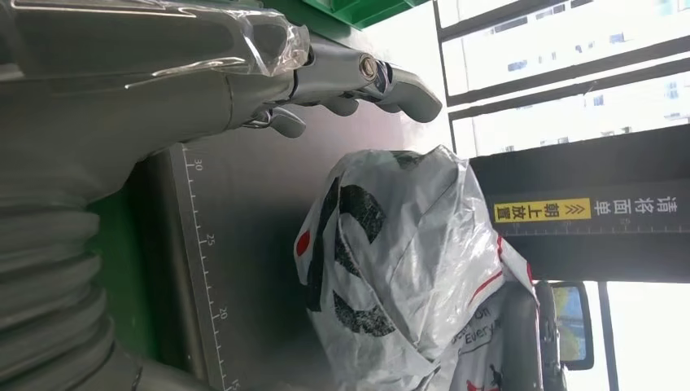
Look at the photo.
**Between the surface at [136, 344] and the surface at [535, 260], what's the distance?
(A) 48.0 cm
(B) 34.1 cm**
B

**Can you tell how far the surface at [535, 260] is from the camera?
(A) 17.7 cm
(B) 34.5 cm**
B

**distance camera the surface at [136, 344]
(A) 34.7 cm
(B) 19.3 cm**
B

